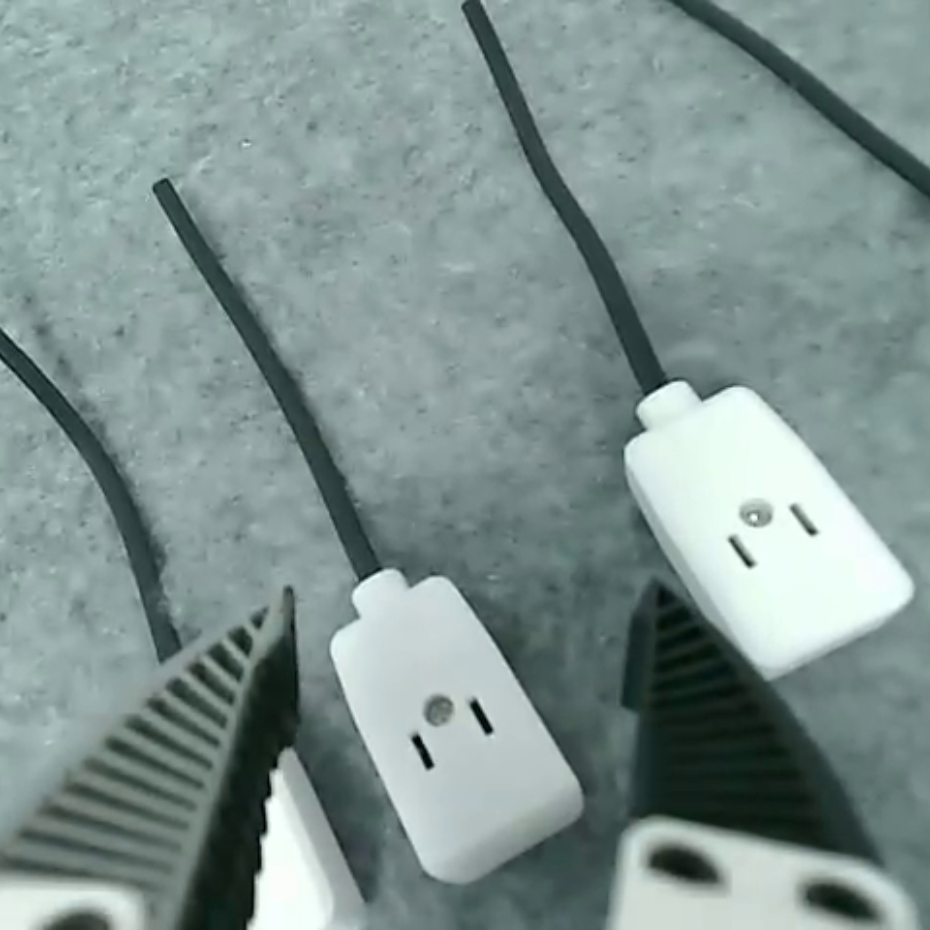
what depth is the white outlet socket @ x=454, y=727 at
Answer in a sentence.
From where the picture was taken, the white outlet socket @ x=454, y=727 is about 15.7 cm away.
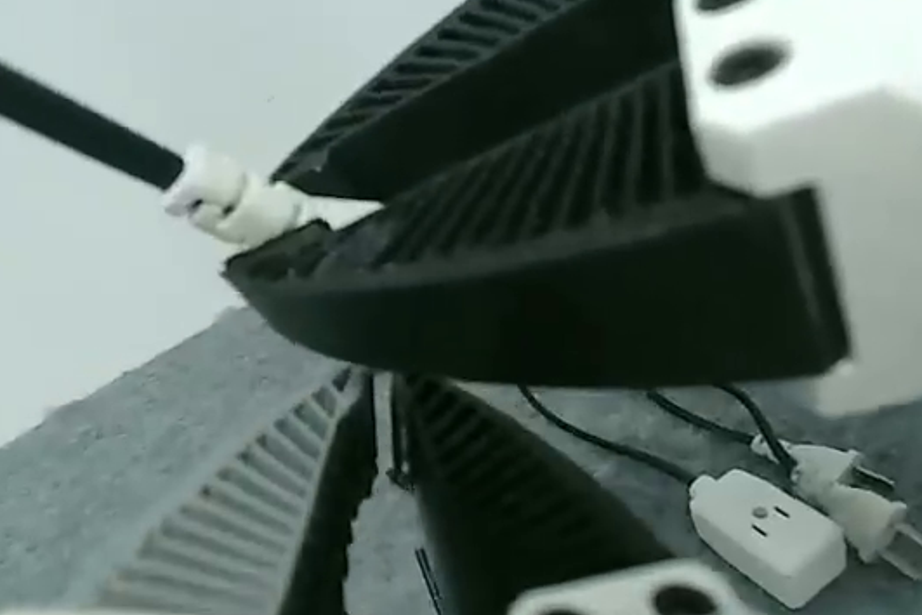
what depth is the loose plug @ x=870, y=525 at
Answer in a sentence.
From where the picture was taken, the loose plug @ x=870, y=525 is about 28.8 cm away.
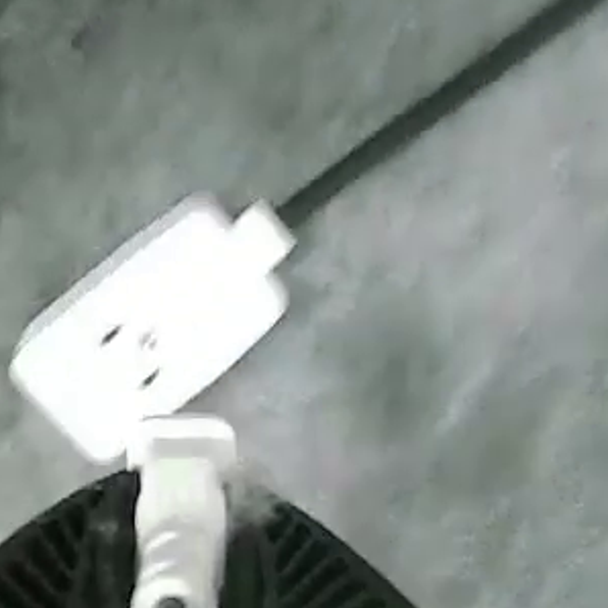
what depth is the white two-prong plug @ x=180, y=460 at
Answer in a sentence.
From where the picture was taken, the white two-prong plug @ x=180, y=460 is about 13.1 cm away.
